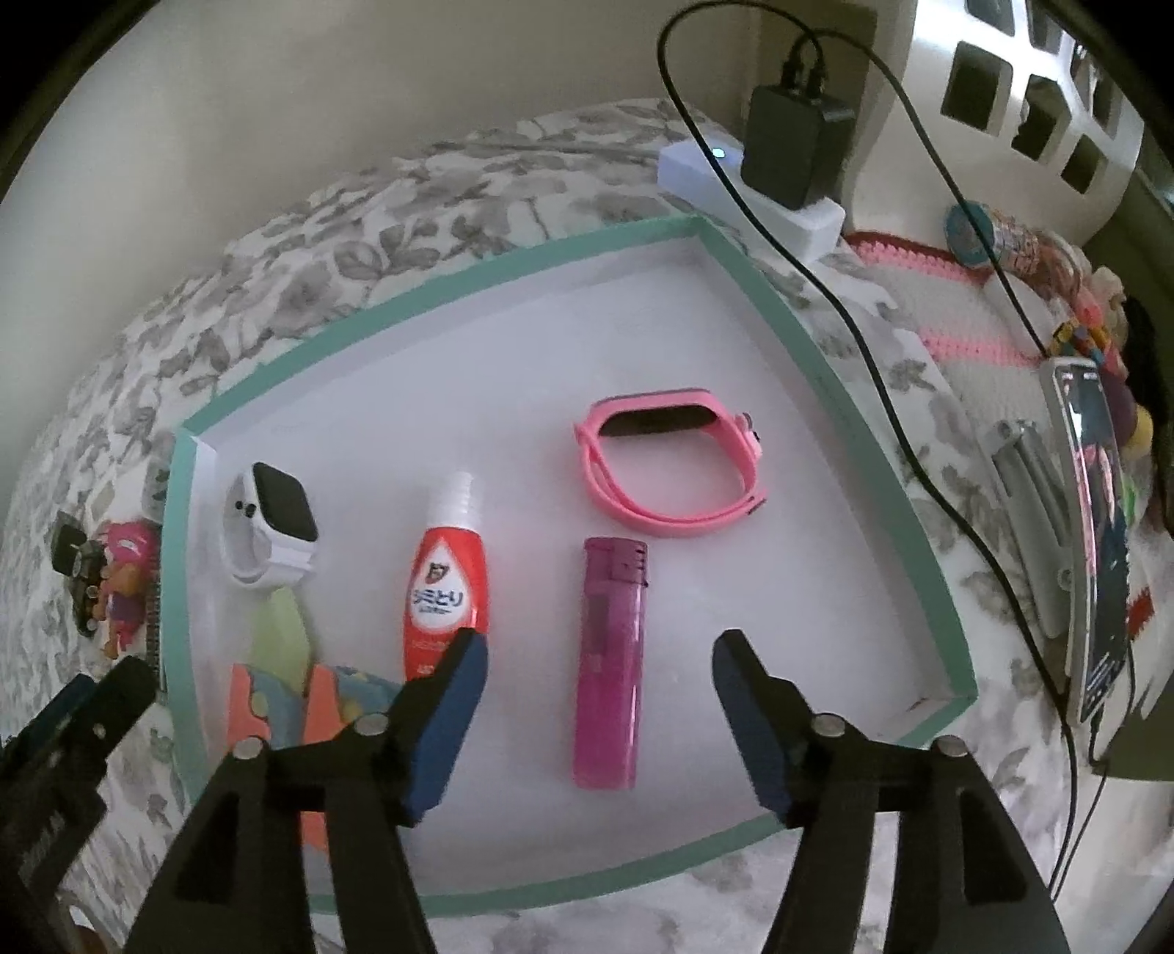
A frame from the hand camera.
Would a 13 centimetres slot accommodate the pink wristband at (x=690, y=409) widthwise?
yep
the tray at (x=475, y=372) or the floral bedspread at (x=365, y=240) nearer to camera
tray
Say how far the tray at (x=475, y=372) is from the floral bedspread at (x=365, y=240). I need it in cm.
15.6
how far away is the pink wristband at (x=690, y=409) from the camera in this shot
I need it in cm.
14.9
